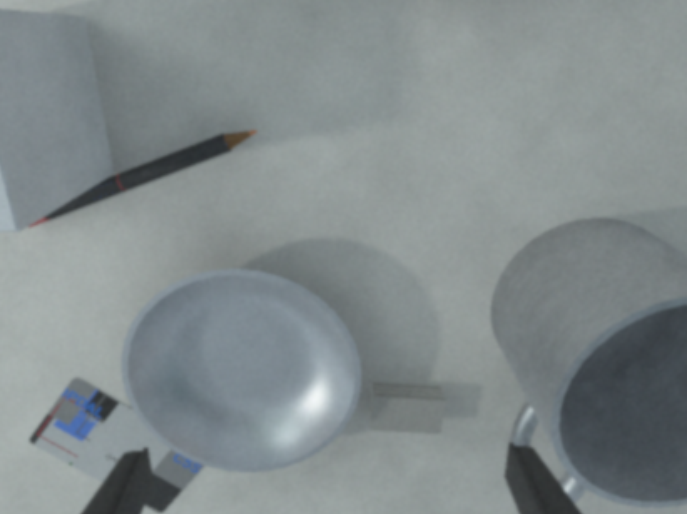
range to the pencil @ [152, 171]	23.4 cm.
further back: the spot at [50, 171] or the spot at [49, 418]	The spot at [49, 418].
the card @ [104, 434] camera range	29.6 cm.
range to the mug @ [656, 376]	26.6 cm.
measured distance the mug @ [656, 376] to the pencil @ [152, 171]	25.4 cm.
